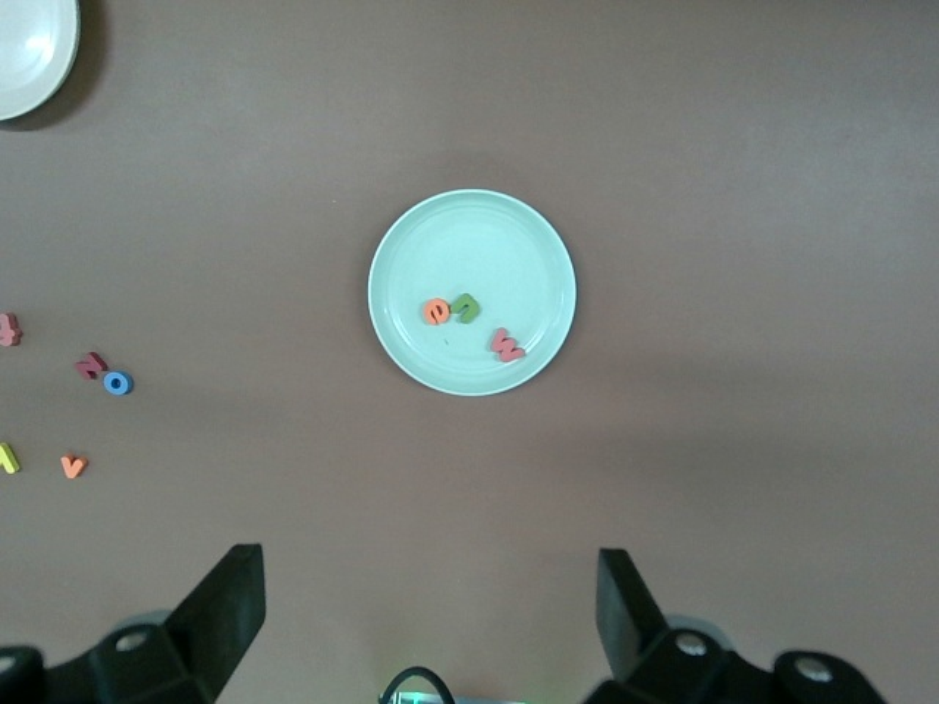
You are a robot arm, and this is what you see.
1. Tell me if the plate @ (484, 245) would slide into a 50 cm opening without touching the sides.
yep
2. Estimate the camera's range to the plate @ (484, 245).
~54.8 cm
